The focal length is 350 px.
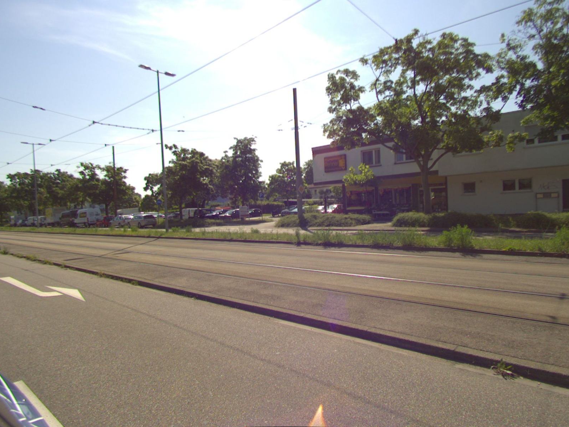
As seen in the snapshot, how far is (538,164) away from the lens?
74.3 feet

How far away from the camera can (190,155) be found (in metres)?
39.7

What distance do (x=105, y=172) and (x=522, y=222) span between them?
170ft

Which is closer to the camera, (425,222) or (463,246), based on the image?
(463,246)

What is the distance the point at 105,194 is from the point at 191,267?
47.7 meters

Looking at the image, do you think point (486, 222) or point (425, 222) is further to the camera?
point (425, 222)

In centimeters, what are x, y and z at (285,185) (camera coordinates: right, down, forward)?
(18, -465, 5974)

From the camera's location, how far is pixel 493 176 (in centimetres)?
2607

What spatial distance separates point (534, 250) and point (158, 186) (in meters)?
39.4

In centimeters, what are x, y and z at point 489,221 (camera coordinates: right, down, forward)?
(1065, 38, 1828)

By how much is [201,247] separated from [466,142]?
13.2m

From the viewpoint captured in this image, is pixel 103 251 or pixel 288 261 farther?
pixel 103 251

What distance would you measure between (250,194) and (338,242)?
29804mm

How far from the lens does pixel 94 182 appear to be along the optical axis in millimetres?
53385

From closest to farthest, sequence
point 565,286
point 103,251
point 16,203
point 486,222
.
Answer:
point 565,286
point 103,251
point 486,222
point 16,203

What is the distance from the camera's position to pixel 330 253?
1118 cm

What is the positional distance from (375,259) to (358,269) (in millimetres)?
1660

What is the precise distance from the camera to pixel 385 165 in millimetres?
29795

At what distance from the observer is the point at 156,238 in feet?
68.9

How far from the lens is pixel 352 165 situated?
1255 inches

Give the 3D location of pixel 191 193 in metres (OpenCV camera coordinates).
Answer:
(-11.09, -2.36, 42.26)

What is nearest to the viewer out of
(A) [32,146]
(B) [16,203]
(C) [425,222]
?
(C) [425,222]

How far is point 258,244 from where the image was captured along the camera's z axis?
1511 centimetres
